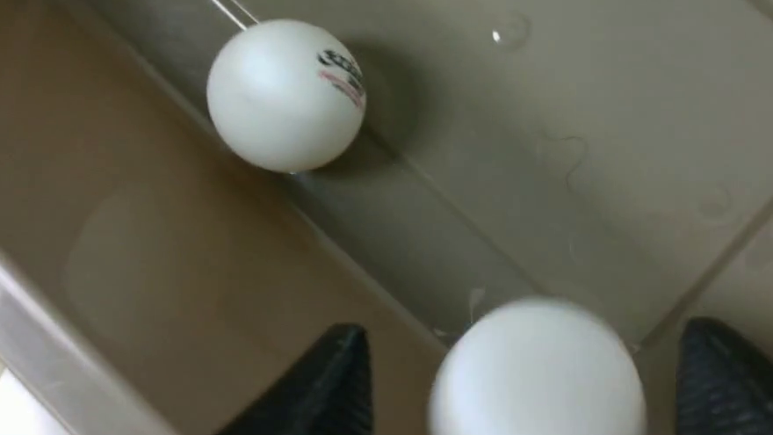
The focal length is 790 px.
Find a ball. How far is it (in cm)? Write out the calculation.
Location: (288, 97)
Edge pixels: (230, 40), (342, 152)
Size in pixels = √((342 - 230)² + (152 - 40)²) = 158 px
Physical size ≈ 3.9 cm
Distance from the camera = focal length · physical size / size in pixels = 790 · 3.9 / 158 = 19.5 cm
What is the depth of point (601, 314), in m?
0.222
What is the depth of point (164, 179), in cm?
20.0
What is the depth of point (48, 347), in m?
0.139
